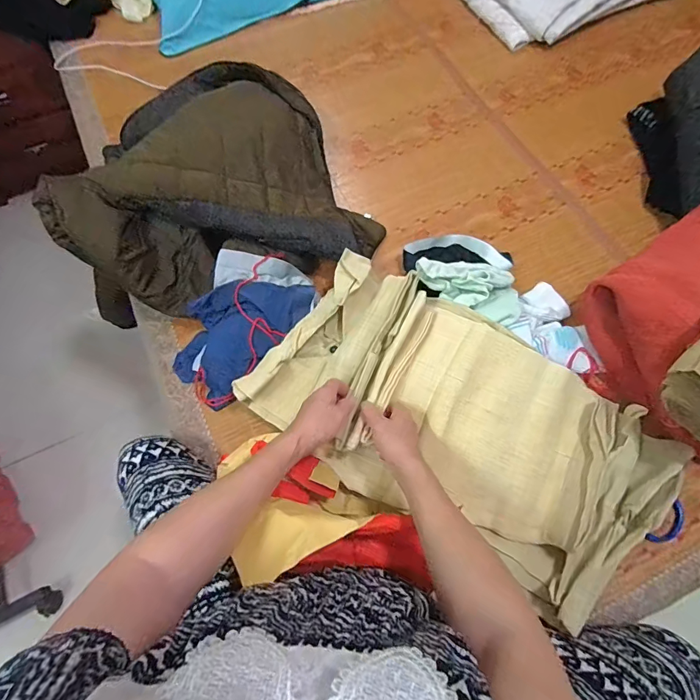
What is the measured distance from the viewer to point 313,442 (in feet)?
1.725

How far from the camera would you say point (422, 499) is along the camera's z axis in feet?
1.516

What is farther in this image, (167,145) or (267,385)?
(167,145)

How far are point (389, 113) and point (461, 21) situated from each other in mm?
362

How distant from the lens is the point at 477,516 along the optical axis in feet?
1.935

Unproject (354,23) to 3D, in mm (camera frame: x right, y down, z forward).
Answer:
(13, -865, 1088)

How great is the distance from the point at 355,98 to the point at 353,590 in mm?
1045

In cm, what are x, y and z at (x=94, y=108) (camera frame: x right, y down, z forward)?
(-62.1, -58.7, 102.3)

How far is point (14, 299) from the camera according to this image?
1656 mm

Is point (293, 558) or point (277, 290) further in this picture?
point (277, 290)

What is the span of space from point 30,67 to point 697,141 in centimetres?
179.1

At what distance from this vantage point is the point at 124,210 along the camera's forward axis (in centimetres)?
67.7

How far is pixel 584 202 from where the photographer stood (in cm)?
84.6

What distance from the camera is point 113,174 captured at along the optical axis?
674mm

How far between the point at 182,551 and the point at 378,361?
0.361m

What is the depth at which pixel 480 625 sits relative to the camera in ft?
1.155

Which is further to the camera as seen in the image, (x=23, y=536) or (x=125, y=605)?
(x=23, y=536)

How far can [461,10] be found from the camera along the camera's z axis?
3.546 ft

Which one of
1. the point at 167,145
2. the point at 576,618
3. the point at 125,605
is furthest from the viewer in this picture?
the point at 167,145

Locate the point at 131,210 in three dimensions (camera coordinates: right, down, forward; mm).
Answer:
(-355, -227, 681)

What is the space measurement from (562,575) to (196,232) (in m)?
0.777

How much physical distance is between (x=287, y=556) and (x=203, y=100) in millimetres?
833

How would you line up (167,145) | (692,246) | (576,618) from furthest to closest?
(167,145)
(692,246)
(576,618)
